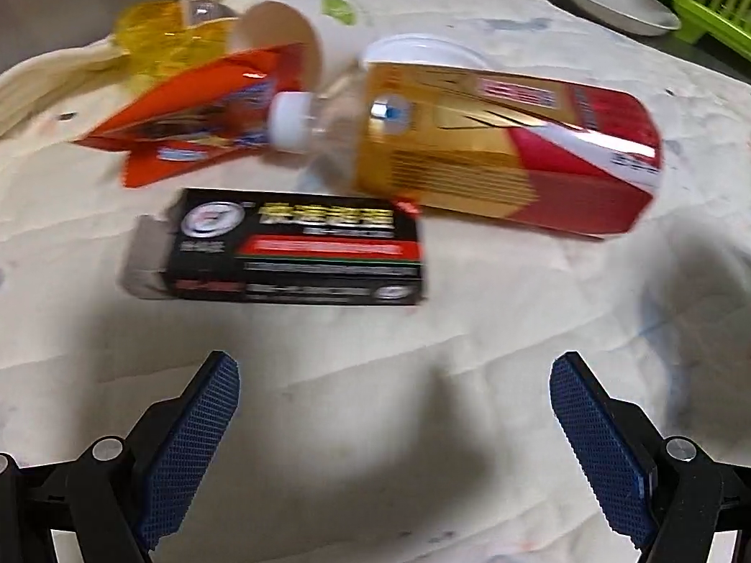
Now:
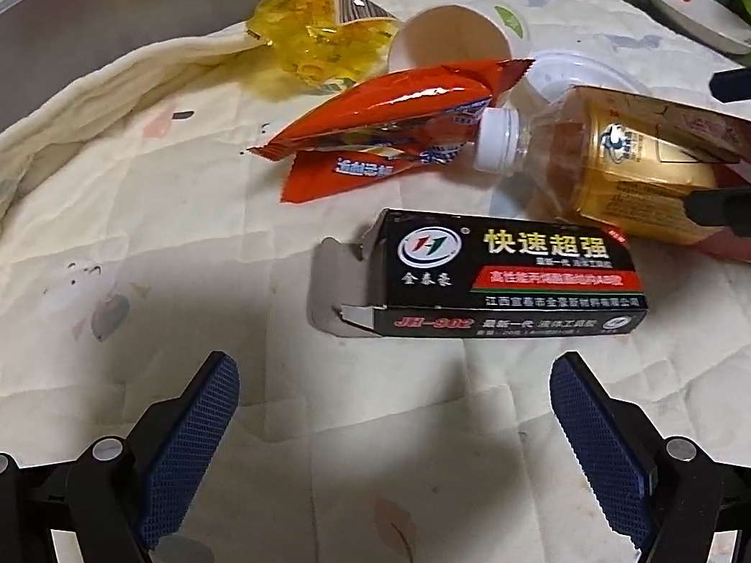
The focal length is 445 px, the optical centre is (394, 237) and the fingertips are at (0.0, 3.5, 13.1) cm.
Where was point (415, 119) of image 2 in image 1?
[211, 107]
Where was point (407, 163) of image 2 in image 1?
[223, 148]
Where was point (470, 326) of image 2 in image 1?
[240, 290]
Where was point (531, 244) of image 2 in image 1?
[306, 215]
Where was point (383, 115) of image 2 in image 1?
[179, 104]
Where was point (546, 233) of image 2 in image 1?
[328, 205]
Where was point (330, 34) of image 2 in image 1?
[181, 36]
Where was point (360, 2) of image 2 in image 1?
[208, 5]
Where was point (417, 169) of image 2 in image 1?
[237, 153]
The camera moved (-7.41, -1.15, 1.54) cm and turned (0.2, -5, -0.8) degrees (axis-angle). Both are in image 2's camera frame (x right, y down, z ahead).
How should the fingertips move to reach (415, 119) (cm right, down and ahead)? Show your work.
In image 1: (211, 107)
Lens distortion: too large to triangulate
Estimated depth: about 17.4 cm
Right of the camera = (x - centre x) * depth / focal length = (415 - 394) * 17.4 / 445 = 0.8 cm
Down from the camera = (y - centre y) * depth / focal length = (119 - 237) * 17.4 / 445 = -4.6 cm
From the fingertips = (right, down, depth) - fingertips = (0.8, -4.6, 17.4) - (0.0, 3.5, 13.1) = (0.8, -8.1, 4.3) cm
If I closed now, would that point be between the fingertips? no
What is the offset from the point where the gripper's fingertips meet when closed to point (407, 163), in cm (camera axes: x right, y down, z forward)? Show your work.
In image 1: (223, 148)
Lens distortion: too large to triangulate
Estimated depth: about 20.1 cm
Right of the camera = (x - centre x) * depth / focal length = (407 - 394) * 20.1 / 445 = 0.6 cm
Down from the camera = (y - centre y) * depth / focal length = (163 - 237) * 20.1 / 445 = -3.3 cm
From the fingertips = (right, down, depth) - fingertips = (0.6, -3.3, 20.1) - (0.0, 3.5, 13.1) = (0.6, -6.8, 7.0) cm
If I closed now, would that point be between the fingertips? no
